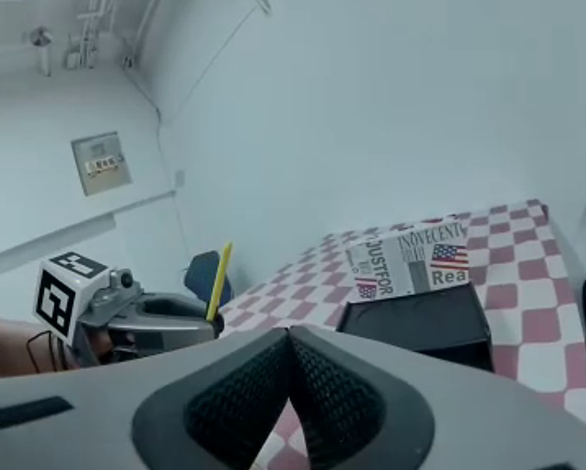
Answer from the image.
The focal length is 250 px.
More than 0.6 m between the camera and the spot at pixel <406, 87>?

yes

More than 0.3 m between the camera and the spot at pixel <457, 115>?

yes

More than 3.9 m between the camera and the spot at pixel <151, 123>?

no

